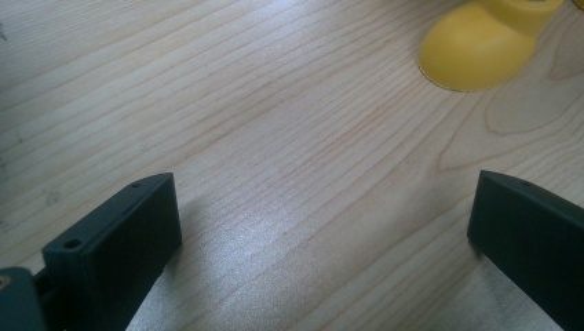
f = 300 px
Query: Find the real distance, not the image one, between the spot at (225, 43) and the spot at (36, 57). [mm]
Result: 85 millimeters
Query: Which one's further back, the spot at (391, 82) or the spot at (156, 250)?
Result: The spot at (391, 82)
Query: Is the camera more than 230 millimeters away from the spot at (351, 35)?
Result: No
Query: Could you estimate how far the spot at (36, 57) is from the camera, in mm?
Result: 134 millimeters
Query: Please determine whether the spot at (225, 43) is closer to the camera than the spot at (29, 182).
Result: No
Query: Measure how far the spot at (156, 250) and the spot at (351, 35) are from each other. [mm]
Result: 121 millimeters
